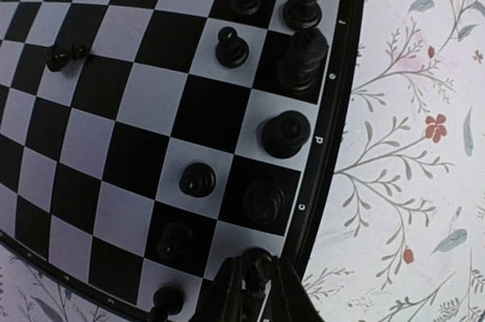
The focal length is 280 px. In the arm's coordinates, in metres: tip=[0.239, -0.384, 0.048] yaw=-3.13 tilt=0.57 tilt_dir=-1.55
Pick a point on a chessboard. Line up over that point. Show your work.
Chessboard: pixel (102, 130)
Where the gripper would land: (257, 263)
Offset right in the picture ~ -0.079 m
Offset up in the picture ~ 0.054 m
Picture right, in the arm's axes = (cos(yaw), sin(yaw)) = (cos(-3.13), sin(-3.13)) = (-1.000, -0.012)
Picture up, in the arm's axes = (-sin(yaw), cos(yaw)) = (0.012, -1.000)
Move = offset right * picture right + offset up * picture up = -0.079 * (-1.000, -0.012) + 0.054 * (0.012, -1.000) = (0.080, -0.053) m
New position = tip + move = (0.239, -0.384) + (0.080, -0.053) = (0.319, -0.437) m
Distance to move = sqrt(0.080**2 + (-0.053)**2) = 0.096 m
Already lined up (within 0.02 m)? 0.096 >= 0.02, so no
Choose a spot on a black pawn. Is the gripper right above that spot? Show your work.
Black pawn: pixel (232, 50)
Where the gripper would land: (257, 263)
Offset right in the picture ~ -0.011 m
Offset up in the picture ~ 0.088 m
Picture right, in the arm's axes = (cos(yaw), sin(yaw)) = (cos(-3.13), sin(-3.13)) = (-1.000, -0.012)
Picture up, in the arm's axes = (-sin(yaw), cos(yaw)) = (0.012, -1.000)
Move = offset right * picture right + offset up * picture up = -0.011 * (-1.000, -0.012) + 0.088 * (0.012, -1.000) = (0.012, -0.088) m
New position = tip + move = (0.239, -0.384) + (0.012, -0.088) = (0.251, -0.472) m
Distance to move = sqrt(0.012**2 + (-0.088)**2) = 0.089 m
Lined up (within 0.02 m)? 0.089 >= 0.02, so no
